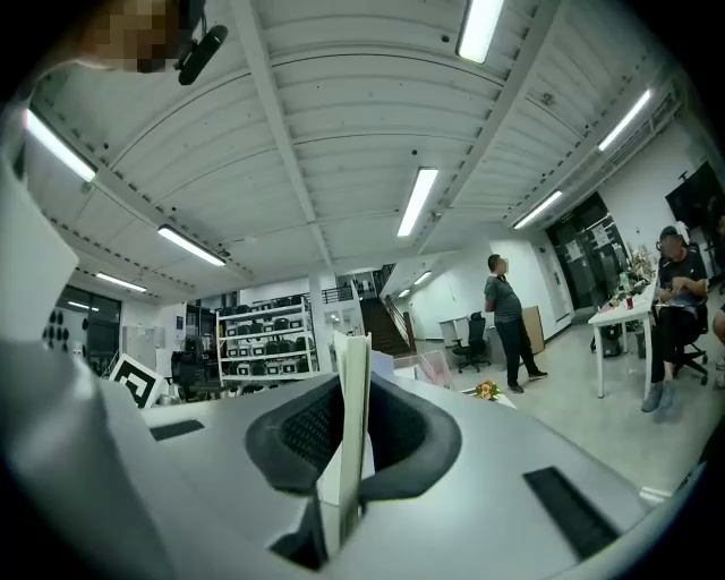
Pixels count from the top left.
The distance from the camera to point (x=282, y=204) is 200.2 centimeters.
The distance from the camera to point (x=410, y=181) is 199.6 centimeters.
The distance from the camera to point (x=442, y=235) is 349.5 centimeters.
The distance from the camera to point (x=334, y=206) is 226.2 centimeters.
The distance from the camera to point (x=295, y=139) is 123.2 centimeters.
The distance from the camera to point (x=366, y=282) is 715.5 centimeters.
